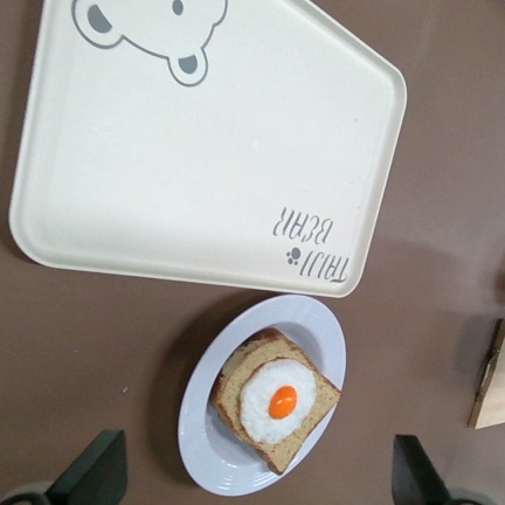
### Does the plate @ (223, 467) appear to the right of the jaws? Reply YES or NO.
NO

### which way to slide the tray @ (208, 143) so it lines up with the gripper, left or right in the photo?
right

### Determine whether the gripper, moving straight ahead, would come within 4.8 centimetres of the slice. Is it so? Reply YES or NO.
YES

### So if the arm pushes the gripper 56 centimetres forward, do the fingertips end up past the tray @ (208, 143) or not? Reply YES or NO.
YES

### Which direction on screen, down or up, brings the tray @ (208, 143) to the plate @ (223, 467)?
down

